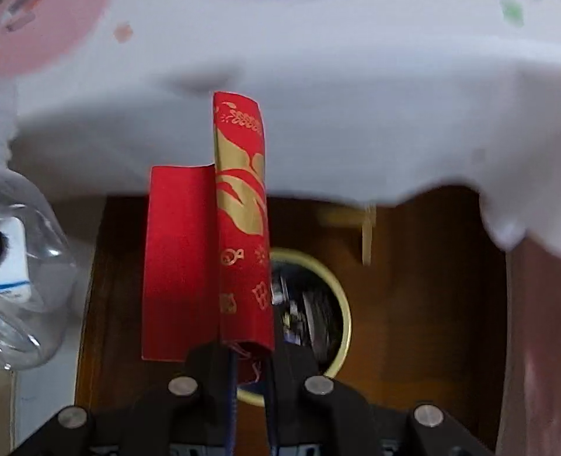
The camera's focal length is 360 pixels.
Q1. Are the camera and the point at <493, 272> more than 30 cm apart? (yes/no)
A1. yes

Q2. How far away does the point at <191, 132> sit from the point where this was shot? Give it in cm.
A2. Along the camera's viewing axis, the point at <191, 132> is 19.8 cm out.

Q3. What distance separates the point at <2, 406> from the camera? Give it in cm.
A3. The camera sees the point at <2, 406> at a depth of 51.6 cm.

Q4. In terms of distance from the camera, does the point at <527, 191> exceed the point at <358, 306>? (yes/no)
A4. no

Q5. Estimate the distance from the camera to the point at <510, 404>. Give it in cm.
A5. The range from the camera to the point at <510, 404> is 34.9 cm.

